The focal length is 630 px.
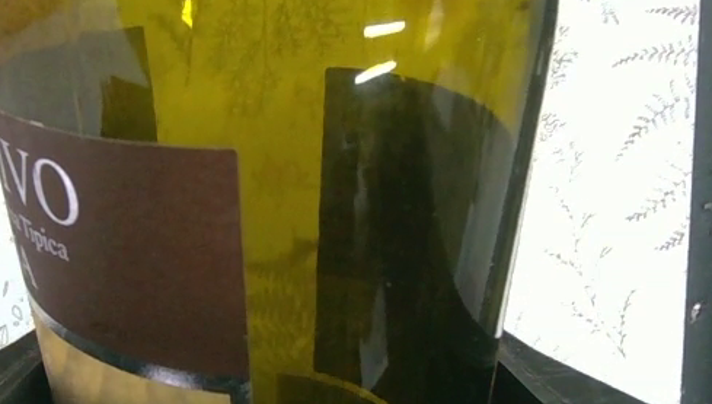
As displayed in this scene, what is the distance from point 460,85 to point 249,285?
0.096 ft

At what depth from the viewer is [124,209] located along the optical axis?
6.0 cm

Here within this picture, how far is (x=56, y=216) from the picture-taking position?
0.207 feet

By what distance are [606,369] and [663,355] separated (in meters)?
0.027

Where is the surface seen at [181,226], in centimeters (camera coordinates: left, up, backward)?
(1.7, -0.2, -6.0)

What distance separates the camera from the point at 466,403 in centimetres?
8.8

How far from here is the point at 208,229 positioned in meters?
0.060

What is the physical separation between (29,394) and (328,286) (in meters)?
0.056

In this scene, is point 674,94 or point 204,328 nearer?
point 204,328

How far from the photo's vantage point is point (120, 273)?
0.063 m

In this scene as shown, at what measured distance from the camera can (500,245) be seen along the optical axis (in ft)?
0.266

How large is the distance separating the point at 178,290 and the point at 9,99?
27 millimetres

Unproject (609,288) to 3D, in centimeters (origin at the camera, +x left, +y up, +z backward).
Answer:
(-12.2, -4.2, -31.6)

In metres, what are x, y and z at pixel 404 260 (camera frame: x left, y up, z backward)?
(-0.005, -0.006, -0.068)

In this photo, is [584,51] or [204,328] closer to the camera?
[204,328]

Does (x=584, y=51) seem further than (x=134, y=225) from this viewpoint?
Yes

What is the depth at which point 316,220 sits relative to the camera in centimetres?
6.2

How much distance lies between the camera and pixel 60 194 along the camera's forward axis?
62 mm

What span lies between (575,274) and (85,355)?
0.283 metres

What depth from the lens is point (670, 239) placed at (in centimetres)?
31.3

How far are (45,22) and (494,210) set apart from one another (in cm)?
5.3
